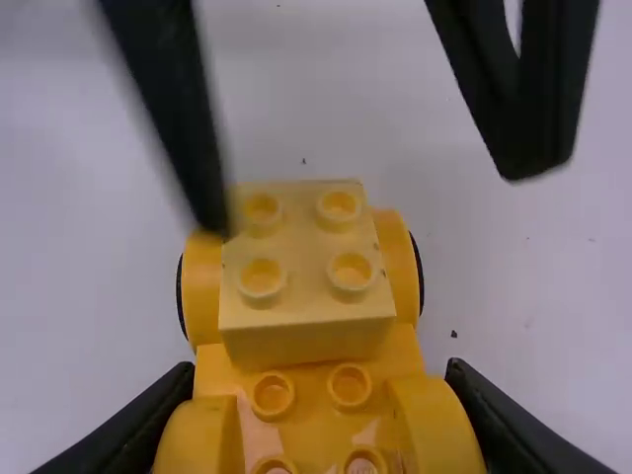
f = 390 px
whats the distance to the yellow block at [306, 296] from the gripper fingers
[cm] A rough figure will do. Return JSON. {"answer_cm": 3}
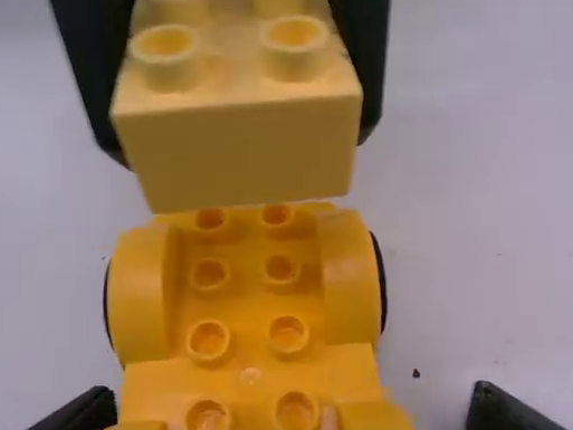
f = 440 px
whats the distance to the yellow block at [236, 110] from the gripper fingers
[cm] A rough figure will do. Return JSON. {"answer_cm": 7}
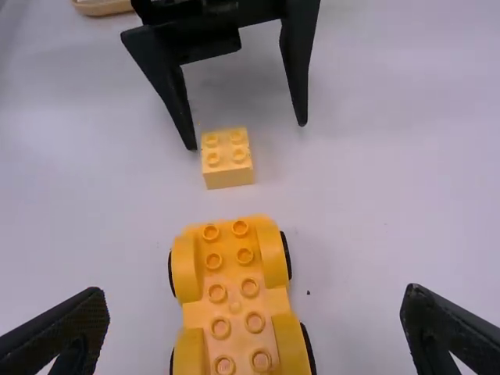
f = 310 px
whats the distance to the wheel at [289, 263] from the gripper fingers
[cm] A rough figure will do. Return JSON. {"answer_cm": 7}
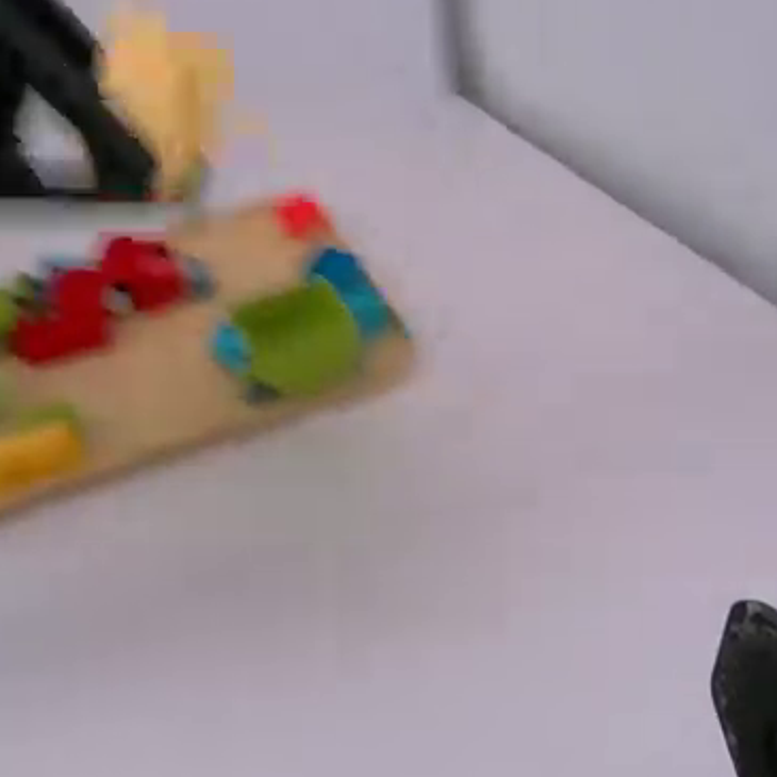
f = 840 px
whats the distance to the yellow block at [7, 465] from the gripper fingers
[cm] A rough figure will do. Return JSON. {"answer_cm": 42}
